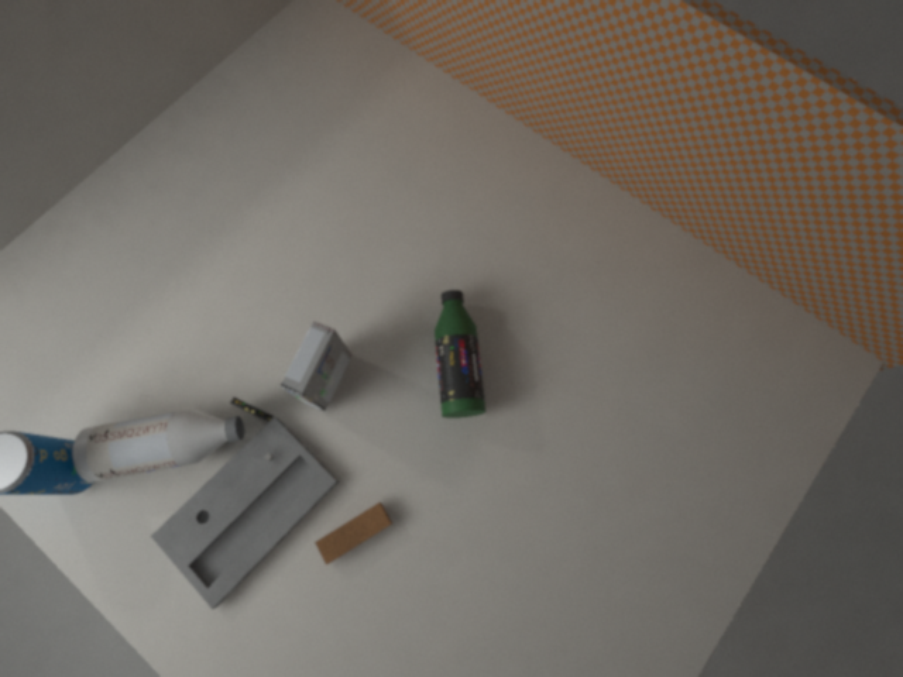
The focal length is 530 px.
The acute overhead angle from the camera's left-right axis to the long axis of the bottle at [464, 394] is 85°.
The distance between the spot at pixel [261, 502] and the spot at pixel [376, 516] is 5.7in.
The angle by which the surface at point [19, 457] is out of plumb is 89°.
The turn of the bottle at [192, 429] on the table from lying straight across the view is 10°.
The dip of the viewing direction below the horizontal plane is 73°.
